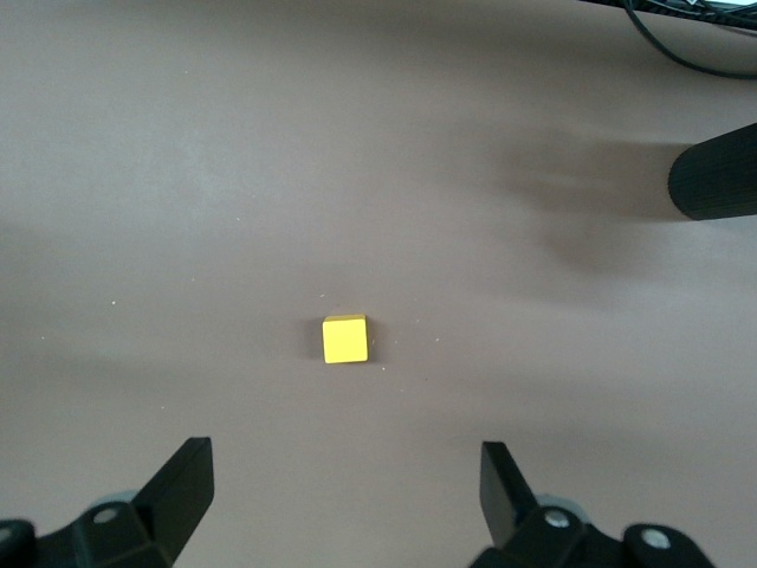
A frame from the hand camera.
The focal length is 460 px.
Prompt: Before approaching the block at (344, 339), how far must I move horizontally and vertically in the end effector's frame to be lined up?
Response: left by 2.8 centimeters / down by 4.4 centimeters

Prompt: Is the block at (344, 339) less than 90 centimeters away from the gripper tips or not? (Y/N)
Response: Y

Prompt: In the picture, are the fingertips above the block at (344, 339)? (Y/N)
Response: N

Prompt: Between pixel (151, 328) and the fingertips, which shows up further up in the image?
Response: pixel (151, 328)

